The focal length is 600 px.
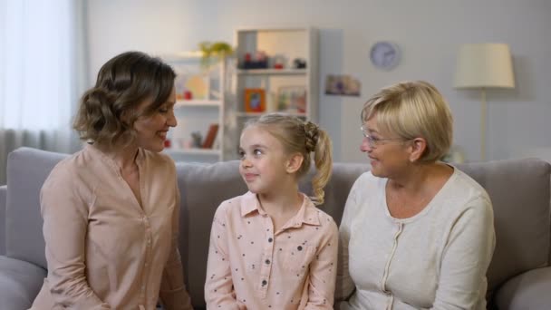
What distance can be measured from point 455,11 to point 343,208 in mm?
3680

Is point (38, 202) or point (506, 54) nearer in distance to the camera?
point (38, 202)

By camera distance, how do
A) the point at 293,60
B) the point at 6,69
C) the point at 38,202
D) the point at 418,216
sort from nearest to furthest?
the point at 418,216 < the point at 38,202 < the point at 6,69 < the point at 293,60

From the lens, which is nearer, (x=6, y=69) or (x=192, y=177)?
(x=192, y=177)

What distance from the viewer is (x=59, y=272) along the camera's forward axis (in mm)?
1573

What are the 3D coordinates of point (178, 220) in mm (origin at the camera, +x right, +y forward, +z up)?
(-301, 1852, -203)

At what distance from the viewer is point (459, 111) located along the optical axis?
5.14 metres

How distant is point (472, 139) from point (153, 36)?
3095mm

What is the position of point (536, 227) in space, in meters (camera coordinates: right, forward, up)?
(0.84, 1.93, -0.23)

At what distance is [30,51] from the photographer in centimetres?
482

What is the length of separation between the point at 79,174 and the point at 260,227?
0.51 metres

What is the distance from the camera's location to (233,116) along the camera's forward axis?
18.2 ft

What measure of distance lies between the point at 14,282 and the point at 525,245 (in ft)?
5.23

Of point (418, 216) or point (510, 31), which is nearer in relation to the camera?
point (418, 216)

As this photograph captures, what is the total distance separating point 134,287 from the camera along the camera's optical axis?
66.0 inches

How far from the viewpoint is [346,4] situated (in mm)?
5312

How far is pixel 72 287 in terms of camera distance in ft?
5.17

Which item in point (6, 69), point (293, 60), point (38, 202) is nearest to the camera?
point (38, 202)

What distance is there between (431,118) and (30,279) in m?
1.31

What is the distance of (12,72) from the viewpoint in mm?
4621

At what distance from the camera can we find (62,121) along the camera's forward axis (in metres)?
5.21

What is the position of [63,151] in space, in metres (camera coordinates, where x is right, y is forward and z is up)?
(-1.81, 5.13, 0.03)

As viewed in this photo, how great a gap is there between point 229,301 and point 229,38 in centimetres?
421
